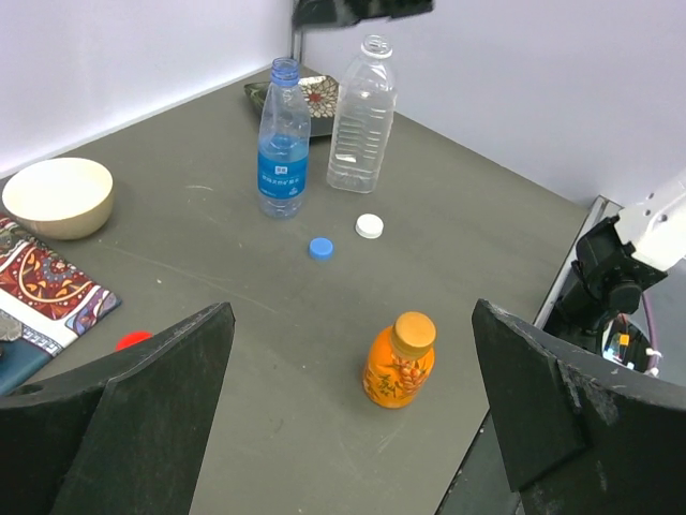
- Would it be correct to say the orange bottle seen at x=401, y=359 sits farther from the lens than the blue cap seen at x=319, y=246?
- no
- Assuming the orange bottle seen at x=401, y=359 and the blue cap seen at x=319, y=246 were identical in real size, which would cover fewer pixels, the blue cap seen at x=319, y=246 or the orange bottle seen at x=401, y=359?
- the blue cap
- Were the blue cap seen at x=319, y=246 moved across to the gripper's other side, would it appear right of the gripper in the image?
- yes
